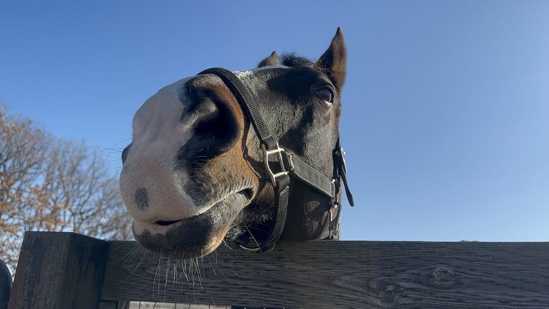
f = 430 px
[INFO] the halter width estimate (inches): 9
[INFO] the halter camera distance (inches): 26
